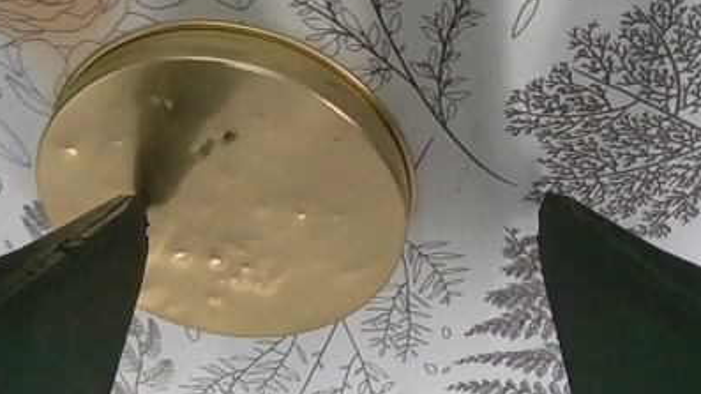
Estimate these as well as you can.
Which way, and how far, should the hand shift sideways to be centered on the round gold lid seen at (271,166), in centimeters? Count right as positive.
-1.5
